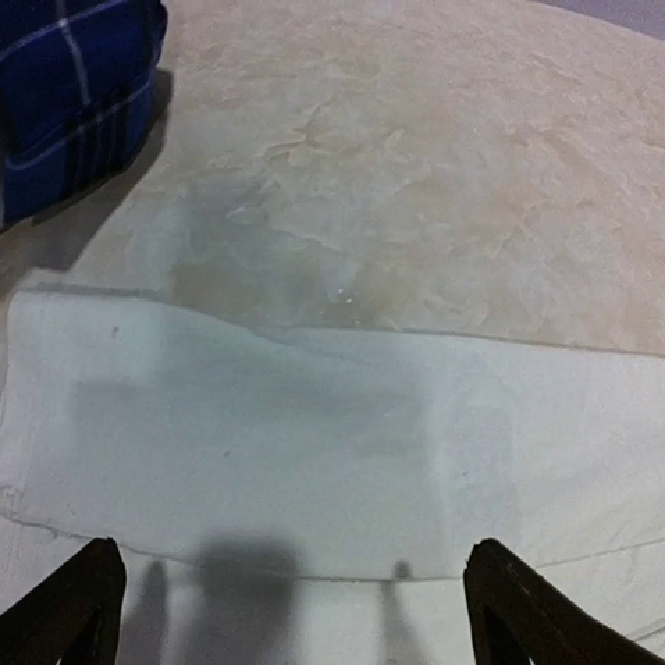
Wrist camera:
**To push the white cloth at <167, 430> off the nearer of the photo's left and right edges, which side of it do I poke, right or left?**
Right

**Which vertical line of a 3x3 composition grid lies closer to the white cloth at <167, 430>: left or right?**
Left

